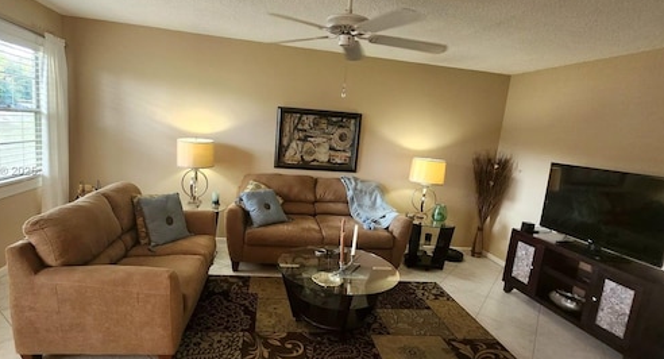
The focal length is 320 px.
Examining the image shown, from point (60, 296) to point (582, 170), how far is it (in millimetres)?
4068

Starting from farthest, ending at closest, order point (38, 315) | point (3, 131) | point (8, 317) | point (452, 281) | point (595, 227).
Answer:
point (452, 281), point (595, 227), point (3, 131), point (8, 317), point (38, 315)

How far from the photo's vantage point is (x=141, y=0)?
2464mm

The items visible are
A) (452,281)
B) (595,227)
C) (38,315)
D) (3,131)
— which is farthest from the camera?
(452,281)

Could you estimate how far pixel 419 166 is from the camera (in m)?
3.90

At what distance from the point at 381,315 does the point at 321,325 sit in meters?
0.64

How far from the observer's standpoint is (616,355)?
2.72 metres

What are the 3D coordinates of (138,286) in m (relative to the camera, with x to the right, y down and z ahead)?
(-1.07, 0.59, 1.64)

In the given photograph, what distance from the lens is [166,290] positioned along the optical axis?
5.48 ft

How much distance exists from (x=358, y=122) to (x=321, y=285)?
7.72 feet

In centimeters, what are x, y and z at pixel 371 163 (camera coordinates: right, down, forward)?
(48, -21, 423)

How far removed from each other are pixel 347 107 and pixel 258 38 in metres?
1.34

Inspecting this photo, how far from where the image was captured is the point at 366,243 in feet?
10.8

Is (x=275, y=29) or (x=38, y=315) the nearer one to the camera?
(x=38, y=315)

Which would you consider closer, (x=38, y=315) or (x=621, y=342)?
(x=38, y=315)

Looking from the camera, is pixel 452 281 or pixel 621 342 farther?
pixel 452 281

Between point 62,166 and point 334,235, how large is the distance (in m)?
2.90

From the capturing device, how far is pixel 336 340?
2.33m

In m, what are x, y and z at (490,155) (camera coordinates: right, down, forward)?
(2.09, -0.33, 4.59)

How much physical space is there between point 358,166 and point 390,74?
4.01ft

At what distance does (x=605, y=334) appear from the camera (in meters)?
2.67

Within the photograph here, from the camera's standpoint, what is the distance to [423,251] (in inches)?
156

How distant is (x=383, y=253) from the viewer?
3410 mm
